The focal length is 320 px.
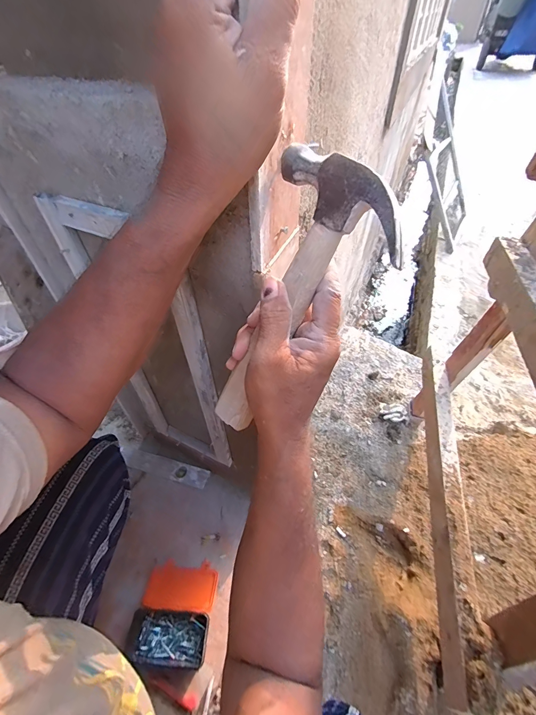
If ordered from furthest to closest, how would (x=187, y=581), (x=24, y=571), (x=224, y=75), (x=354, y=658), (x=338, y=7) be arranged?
(x=187, y=581)
(x=354, y=658)
(x=24, y=571)
(x=338, y=7)
(x=224, y=75)

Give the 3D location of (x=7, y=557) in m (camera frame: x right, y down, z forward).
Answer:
(-0.333, 0.255, 0.412)

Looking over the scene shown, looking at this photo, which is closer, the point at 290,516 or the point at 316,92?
the point at 290,516

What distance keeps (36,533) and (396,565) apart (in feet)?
2.313

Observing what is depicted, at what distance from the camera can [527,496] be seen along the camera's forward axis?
729 mm

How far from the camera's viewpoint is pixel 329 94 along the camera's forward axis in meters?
0.363

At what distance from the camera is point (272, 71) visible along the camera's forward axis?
0.172 meters

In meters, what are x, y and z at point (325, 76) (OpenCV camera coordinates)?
(0.059, -0.290, 0.333)

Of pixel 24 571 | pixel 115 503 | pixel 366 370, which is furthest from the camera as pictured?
pixel 366 370

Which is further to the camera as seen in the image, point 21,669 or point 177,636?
point 177,636

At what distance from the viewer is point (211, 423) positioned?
0.593 m

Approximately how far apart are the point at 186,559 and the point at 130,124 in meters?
0.799

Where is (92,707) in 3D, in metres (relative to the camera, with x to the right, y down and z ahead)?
(-0.133, 0.266, 0.245)

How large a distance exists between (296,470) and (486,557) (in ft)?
2.127

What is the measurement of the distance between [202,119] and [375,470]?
36.01 inches

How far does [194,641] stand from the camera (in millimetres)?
614

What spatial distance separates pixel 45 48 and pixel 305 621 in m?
0.581

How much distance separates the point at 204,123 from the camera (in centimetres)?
17.9

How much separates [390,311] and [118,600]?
1.971 metres

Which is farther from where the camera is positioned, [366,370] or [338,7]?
[366,370]

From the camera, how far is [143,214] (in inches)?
8.42

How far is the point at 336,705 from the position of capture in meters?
0.420

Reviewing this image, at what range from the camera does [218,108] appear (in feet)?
0.574
